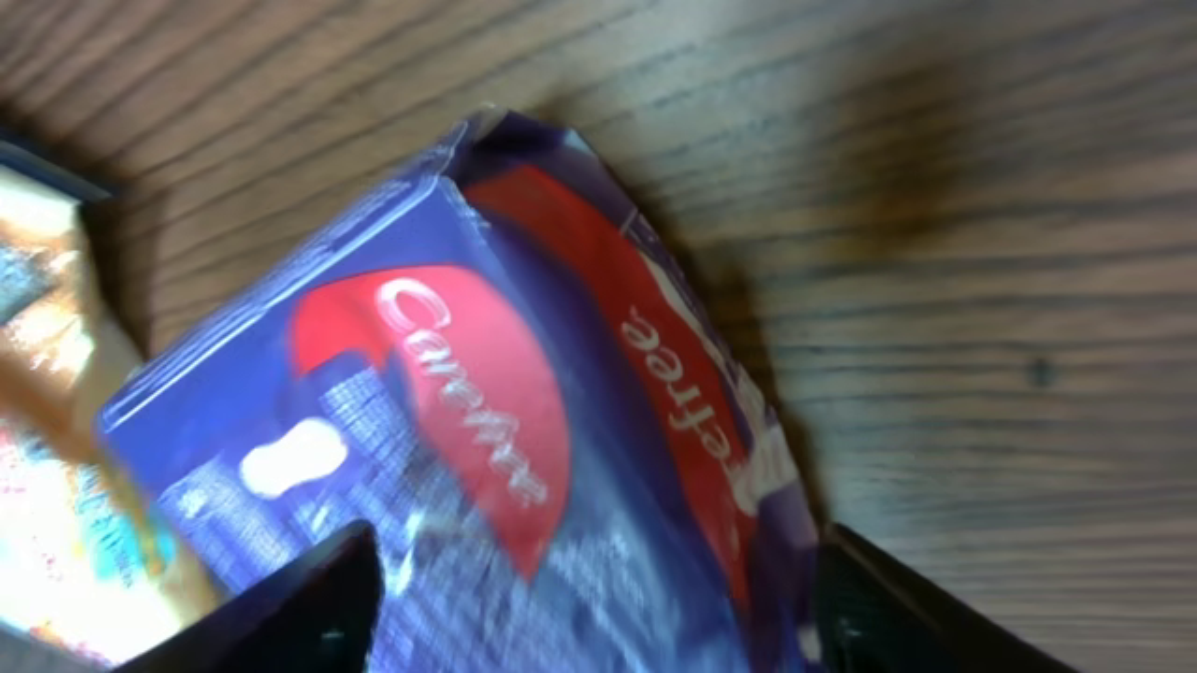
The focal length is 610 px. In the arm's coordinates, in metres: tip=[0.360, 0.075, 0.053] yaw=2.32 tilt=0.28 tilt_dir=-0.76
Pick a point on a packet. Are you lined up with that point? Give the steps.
Packet: at (468, 384)
Where the gripper would land: (595, 545)
Offset right in the image ≈ -0.021 m
Offset up in the image ≈ 0.024 m
Image right, in the arm's axes = (cos(yaw), sin(yaw)) = (cos(2.32), sin(2.32)) = (-0.681, 0.732)
Image up, in the arm's axes = (-sin(yaw), cos(yaw)) = (-0.732, -0.681)
Move = offset right × image right + offset up × image up = -0.021 × (-0.681, 0.732) + 0.024 × (-0.732, -0.681) = (-0.003, -0.032) m
Goal = tip + move = (0.360, 0.075) + (-0.003, -0.032) = (0.357, 0.043) m
Length of the move = √((-0.003)² + (-0.032)²) = 0.032 m
Lined up (within 0.02 m)? 0.032 ≥ 0.02, so no
